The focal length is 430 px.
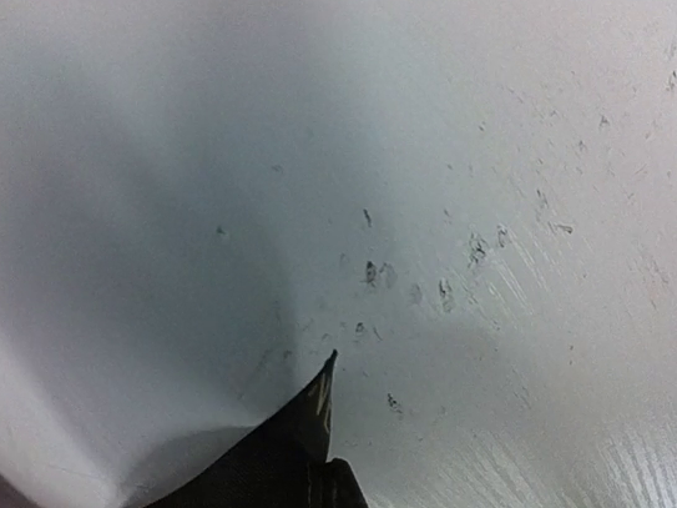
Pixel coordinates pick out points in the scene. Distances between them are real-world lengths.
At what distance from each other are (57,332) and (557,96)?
0.150 m

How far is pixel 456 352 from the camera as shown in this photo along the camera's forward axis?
0.102 m

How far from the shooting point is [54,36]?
0.096 m

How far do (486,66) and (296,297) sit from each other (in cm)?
7.3

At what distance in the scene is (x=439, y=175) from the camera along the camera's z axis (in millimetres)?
97

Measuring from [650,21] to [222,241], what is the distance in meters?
0.137

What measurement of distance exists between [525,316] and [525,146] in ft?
0.137

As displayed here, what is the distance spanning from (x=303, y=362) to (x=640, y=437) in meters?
0.108

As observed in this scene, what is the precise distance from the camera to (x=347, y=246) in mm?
100

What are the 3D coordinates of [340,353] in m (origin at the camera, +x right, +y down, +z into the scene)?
(0.001, 0.024, 0.102)

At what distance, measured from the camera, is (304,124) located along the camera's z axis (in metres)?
0.097

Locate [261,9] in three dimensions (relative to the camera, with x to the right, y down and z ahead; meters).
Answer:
(-0.019, -0.061, 0.094)

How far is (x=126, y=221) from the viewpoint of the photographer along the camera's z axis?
0.330 feet

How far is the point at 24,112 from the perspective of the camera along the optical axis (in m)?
0.098

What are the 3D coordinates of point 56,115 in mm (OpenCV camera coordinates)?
(-78, -39, 98)

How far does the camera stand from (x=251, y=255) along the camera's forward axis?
0.101m

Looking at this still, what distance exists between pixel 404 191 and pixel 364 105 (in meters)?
0.022

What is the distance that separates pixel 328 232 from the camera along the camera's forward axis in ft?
0.326
